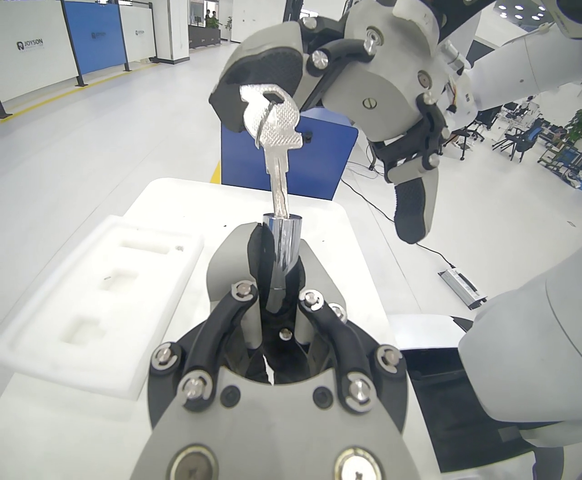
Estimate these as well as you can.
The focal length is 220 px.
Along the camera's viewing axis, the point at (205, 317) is 37.3 centimeters out.
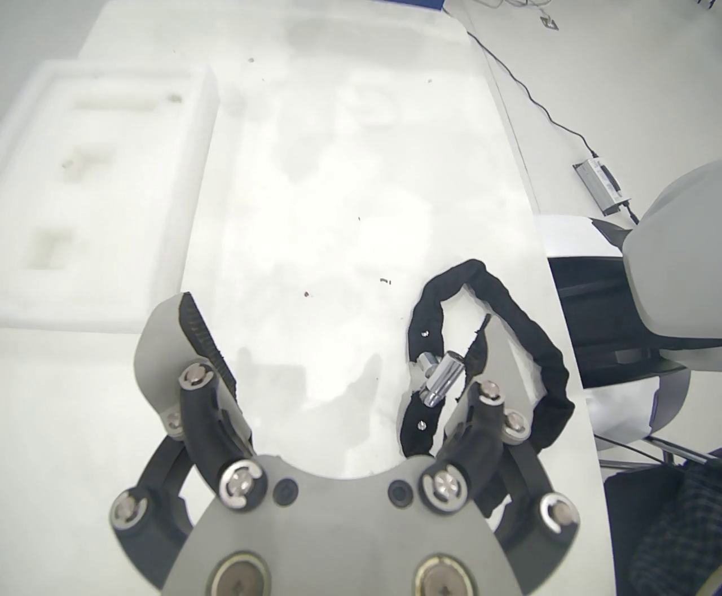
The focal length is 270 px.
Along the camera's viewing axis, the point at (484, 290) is 27.9 centimeters out.
